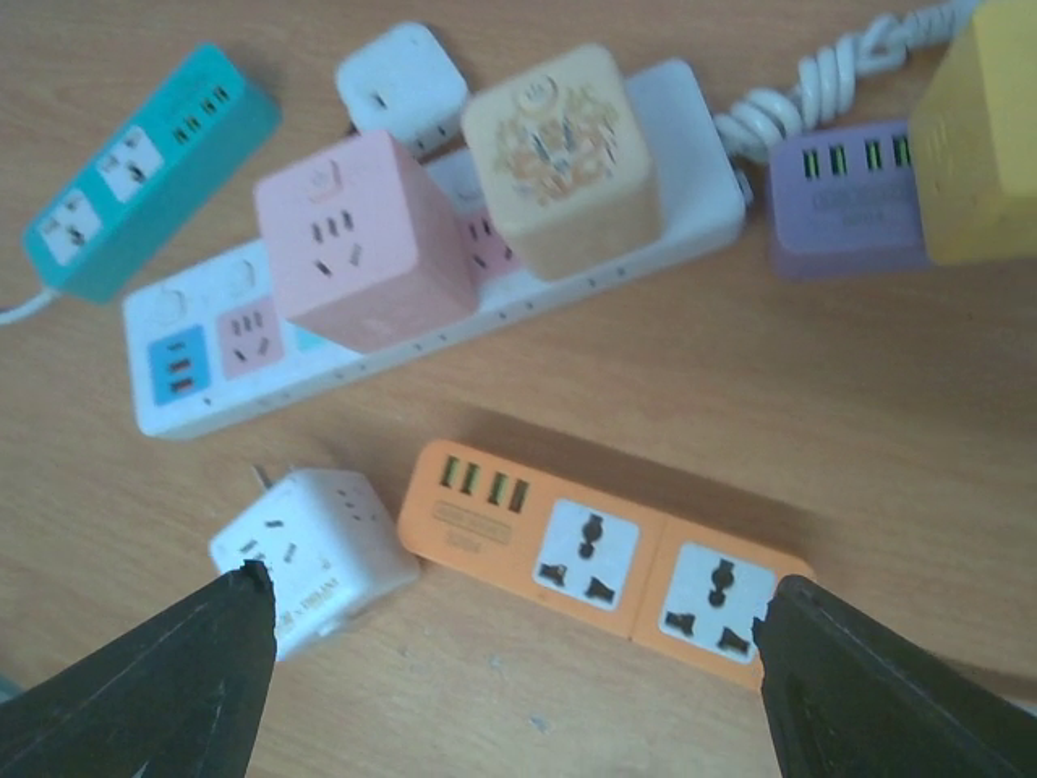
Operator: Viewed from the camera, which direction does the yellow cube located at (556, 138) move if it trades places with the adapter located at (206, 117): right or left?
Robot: left
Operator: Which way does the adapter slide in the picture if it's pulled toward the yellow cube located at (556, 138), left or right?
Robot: right
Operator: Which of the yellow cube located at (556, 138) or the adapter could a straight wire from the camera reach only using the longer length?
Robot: the adapter
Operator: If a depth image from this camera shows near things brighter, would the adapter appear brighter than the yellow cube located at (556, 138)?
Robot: no
